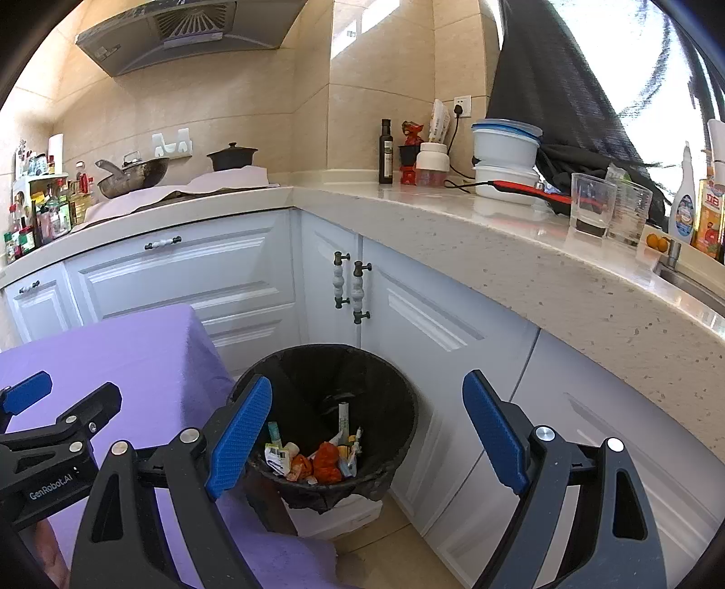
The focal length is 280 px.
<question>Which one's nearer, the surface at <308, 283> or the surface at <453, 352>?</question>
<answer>The surface at <453, 352></answer>
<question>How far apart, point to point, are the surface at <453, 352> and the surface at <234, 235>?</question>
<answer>About 67.6 cm</answer>
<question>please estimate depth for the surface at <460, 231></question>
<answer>About 23.3 cm</answer>
